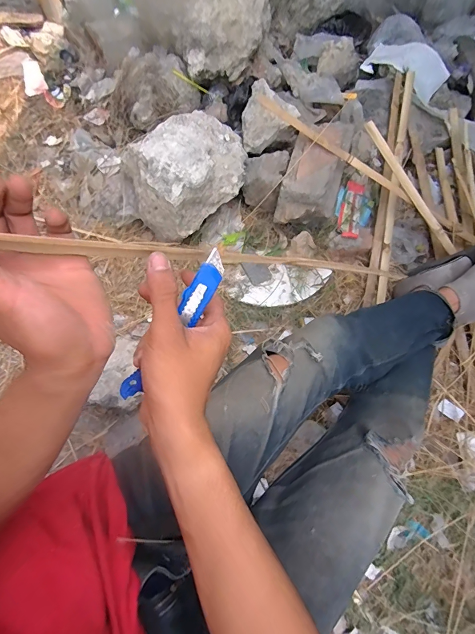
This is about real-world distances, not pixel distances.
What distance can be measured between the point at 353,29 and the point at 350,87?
0.293 meters

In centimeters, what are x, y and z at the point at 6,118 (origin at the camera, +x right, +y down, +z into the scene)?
(-71.3, -61.1, 106.4)

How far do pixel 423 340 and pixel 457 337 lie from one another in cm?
25.1

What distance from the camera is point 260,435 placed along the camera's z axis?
0.497 m

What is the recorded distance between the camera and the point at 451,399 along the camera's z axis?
0.818 meters

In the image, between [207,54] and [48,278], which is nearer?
[48,278]

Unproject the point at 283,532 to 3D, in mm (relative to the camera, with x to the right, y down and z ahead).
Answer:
(62, 288, 462)

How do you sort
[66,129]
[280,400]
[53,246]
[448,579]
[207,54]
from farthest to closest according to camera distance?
[66,129], [207,54], [448,579], [280,400], [53,246]

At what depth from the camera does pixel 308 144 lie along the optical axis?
0.895m

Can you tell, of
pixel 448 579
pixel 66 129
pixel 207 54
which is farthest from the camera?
pixel 66 129

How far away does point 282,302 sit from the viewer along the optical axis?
0.902 meters

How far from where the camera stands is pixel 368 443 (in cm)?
51.3

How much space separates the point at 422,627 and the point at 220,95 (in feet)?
4.526

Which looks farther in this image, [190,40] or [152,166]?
[190,40]

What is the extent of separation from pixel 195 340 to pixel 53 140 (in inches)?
43.16

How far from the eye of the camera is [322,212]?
2.977 feet

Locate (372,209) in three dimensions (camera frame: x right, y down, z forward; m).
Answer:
(0.386, -0.307, 0.990)

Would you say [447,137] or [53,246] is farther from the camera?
[447,137]

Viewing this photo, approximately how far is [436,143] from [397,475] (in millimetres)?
1045

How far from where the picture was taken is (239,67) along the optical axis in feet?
3.369

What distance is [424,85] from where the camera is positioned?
1143 millimetres

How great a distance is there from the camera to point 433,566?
68.8cm

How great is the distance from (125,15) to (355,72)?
0.774 metres
